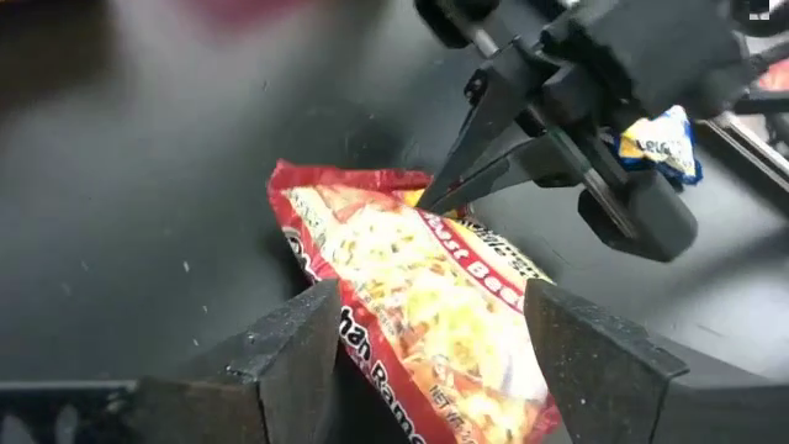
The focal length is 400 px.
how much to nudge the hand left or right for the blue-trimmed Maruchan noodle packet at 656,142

Right: 8.1 inches.

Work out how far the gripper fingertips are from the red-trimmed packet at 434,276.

1.3 inches.

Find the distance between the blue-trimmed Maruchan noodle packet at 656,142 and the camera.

13.0 inches.

